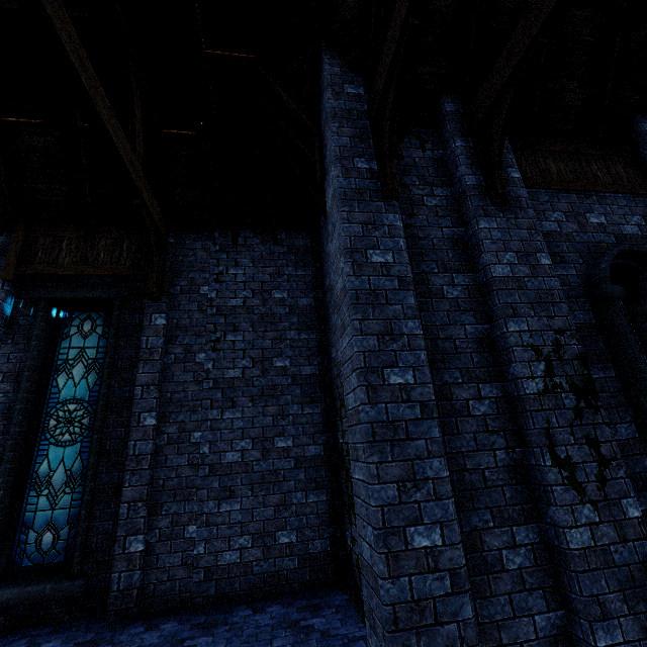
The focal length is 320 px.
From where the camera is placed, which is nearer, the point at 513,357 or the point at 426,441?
the point at 426,441

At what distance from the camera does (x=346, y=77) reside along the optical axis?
5078mm

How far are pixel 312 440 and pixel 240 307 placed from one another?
312 cm

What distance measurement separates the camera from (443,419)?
370 cm

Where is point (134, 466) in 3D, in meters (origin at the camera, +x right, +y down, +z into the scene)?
(-3.26, 2.48, 5.60)

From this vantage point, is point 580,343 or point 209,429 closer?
point 580,343

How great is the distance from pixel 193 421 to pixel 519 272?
5865 millimetres

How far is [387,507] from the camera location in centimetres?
302

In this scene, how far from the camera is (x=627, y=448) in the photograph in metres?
3.90

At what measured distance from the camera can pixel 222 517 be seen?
5590 millimetres

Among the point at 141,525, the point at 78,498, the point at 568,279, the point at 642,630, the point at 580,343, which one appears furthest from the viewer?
the point at 78,498

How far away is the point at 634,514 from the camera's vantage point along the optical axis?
3.35 m

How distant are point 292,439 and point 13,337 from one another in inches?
227

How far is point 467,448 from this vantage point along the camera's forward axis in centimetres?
362

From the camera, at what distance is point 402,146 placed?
5.14 meters

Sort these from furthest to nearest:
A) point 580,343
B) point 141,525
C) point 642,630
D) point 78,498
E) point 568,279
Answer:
point 78,498 → point 141,525 → point 568,279 → point 580,343 → point 642,630

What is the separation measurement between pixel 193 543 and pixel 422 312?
5.28m

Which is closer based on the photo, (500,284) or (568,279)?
(500,284)

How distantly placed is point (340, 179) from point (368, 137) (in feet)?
3.08

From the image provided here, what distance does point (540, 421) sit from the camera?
3.55 meters

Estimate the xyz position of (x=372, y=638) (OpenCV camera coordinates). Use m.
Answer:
(0.47, 3.01, 3.09)

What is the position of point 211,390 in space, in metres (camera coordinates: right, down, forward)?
(-2.17, 1.31, 6.29)

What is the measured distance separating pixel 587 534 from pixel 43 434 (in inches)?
327
